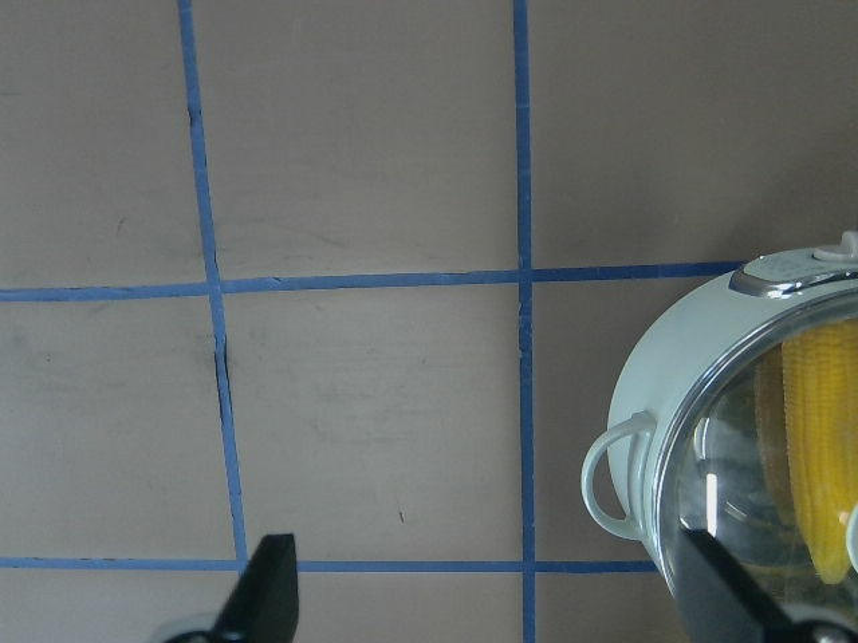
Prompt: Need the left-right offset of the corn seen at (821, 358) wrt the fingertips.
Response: Right: 220 mm

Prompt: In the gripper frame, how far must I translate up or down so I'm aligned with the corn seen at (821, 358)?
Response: Up: 14 mm

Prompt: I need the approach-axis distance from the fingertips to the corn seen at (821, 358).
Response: 212 mm

